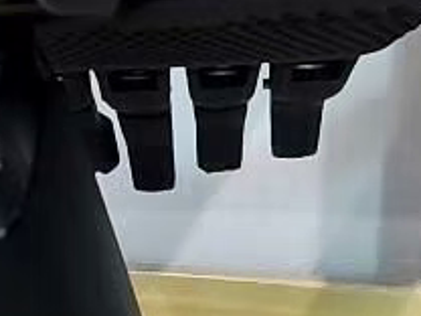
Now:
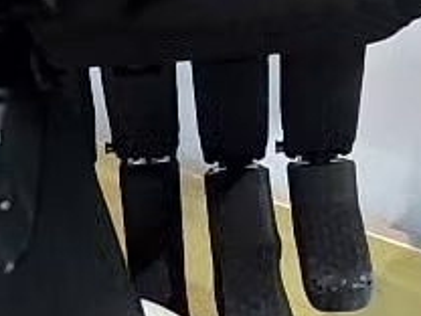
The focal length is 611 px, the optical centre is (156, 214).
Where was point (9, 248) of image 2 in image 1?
on the gripper
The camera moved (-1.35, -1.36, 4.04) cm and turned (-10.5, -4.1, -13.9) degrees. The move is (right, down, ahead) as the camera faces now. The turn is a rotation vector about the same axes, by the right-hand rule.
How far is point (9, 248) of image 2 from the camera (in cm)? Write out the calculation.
Same point in image 1: it moves with the camera, so can't triangulate
Depth ≈ 6.0 cm
